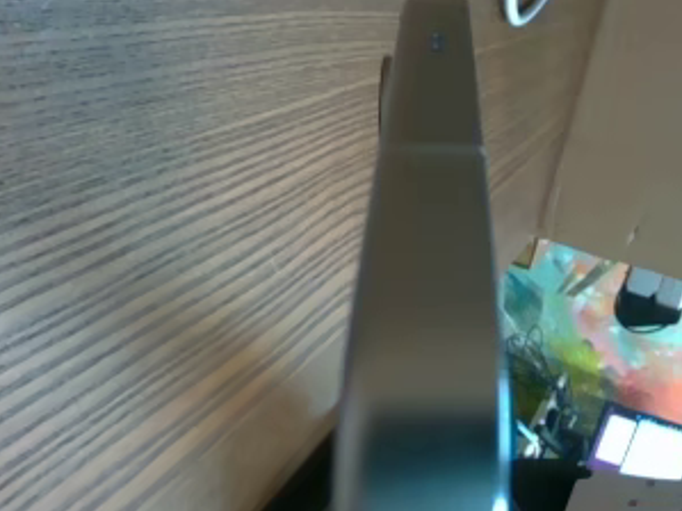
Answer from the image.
1. which of pixel (71,425) and pixel (137,1) does the camera see from farther away
pixel (71,425)
2. which of pixel (179,140) and pixel (393,432) does the camera see from farther away
pixel (179,140)
3. which of pixel (642,231) and pixel (304,112) does the camera see from farther away
pixel (642,231)
4. Tell me the distance from the viewpoint to pixel (455,386).
6.2 cm
